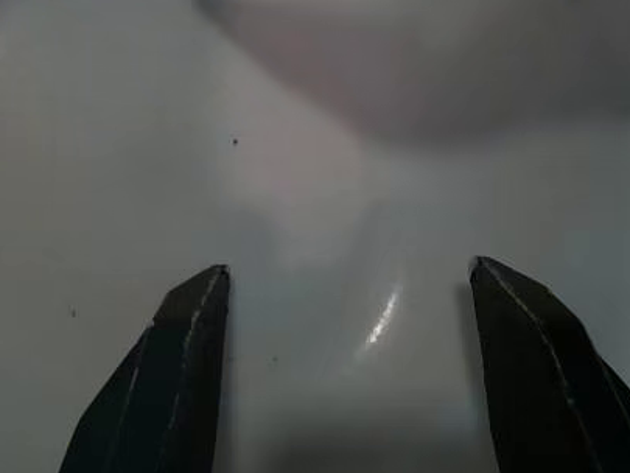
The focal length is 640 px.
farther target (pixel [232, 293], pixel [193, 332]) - Pixel [232, 293].
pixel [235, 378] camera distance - 11 centimetres.
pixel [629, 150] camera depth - 11 centimetres.
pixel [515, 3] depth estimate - 11 centimetres.
